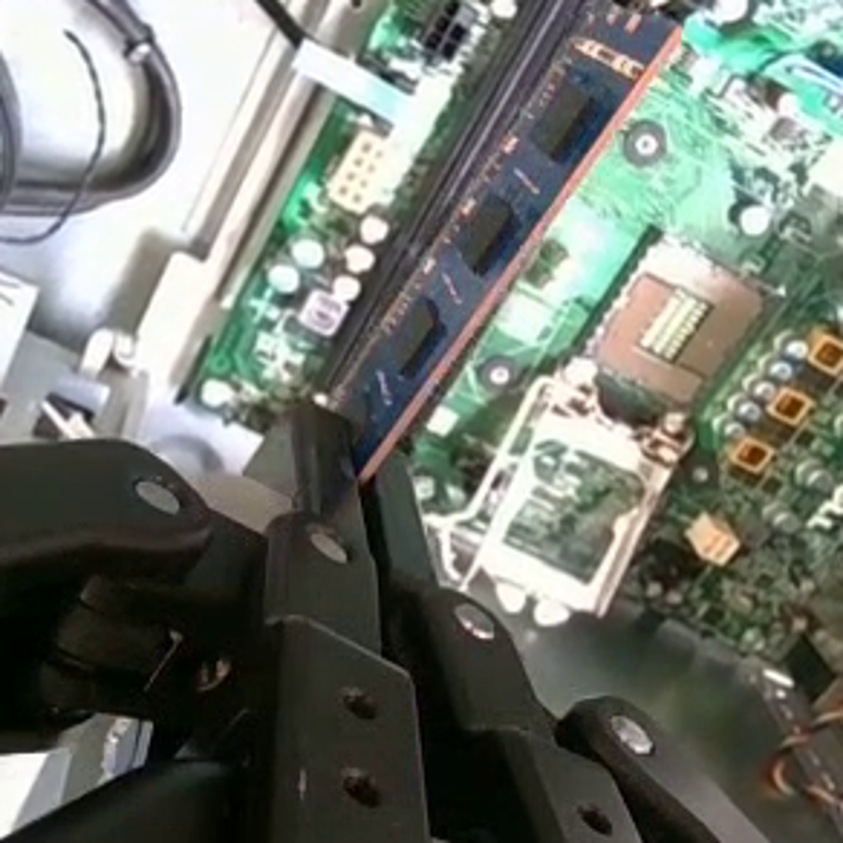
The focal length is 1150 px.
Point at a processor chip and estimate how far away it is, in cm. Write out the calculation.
Pixel: (682, 313)
Endpoints: (641, 389), (712, 263)
Size in the image = sqrt((712 - 641)^2 + (389 - 263)^2) = 145 px
Actual size ≈ 4.1 cm
Distance = focal length * actual size / size in the image = 1150 * 4.1 / 145 = 32.5 cm
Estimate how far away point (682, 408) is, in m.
0.347
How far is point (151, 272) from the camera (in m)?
0.341
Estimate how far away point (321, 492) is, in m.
0.140
